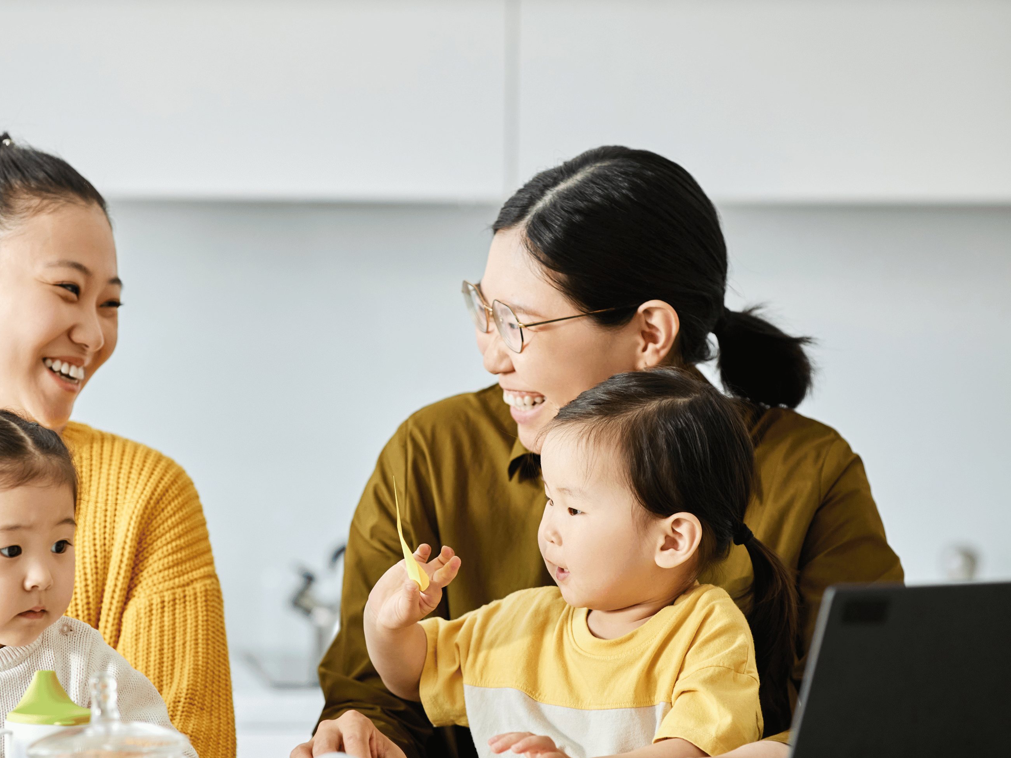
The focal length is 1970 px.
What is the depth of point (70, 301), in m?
2.145
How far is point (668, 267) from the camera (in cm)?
203.5
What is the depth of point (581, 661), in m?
1.751
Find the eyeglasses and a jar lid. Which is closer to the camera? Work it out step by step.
Eyeglasses: at (505, 316), depth ≈ 202.8 cm
Jar lid: at (109, 730), depth ≈ 132.9 cm
Depths: 132.9 < 202.8
Answer: jar lid
